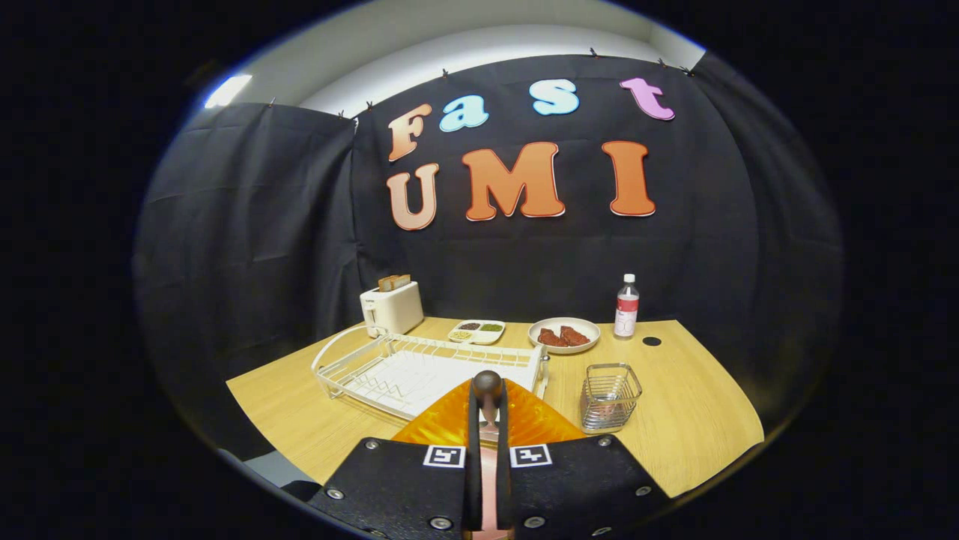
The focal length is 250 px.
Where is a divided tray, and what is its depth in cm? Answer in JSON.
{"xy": [476, 331], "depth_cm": 68.9}
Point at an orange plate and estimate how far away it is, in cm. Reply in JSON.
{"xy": [443, 424], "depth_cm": 9.2}
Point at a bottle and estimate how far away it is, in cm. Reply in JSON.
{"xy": [626, 306], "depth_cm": 53.0}
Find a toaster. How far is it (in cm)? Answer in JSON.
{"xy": [390, 307], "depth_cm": 64.3}
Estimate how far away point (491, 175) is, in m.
0.78
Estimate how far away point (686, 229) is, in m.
0.58
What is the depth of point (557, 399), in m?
0.37
